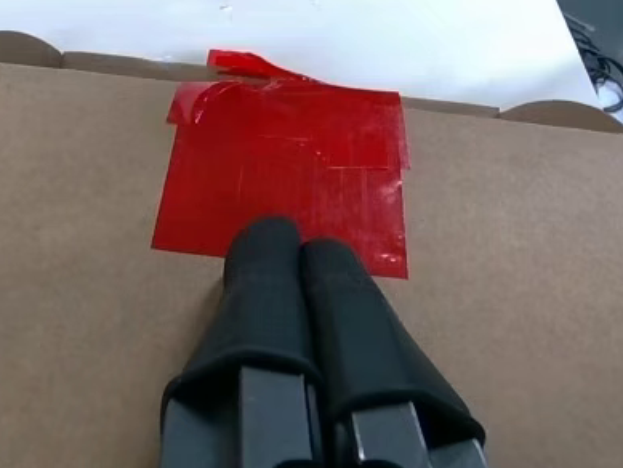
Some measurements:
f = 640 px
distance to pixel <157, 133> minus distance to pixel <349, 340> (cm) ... 5.5
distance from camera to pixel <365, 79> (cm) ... 23.6
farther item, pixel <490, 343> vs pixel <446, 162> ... pixel <446, 162>
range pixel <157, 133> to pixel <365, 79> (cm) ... 12.7
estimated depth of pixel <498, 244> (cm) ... 12.3
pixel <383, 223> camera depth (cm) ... 12.2
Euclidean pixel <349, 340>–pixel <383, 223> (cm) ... 5.3
